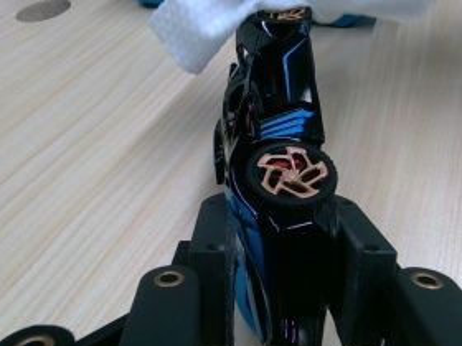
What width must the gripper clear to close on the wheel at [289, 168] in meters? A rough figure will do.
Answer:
0.02
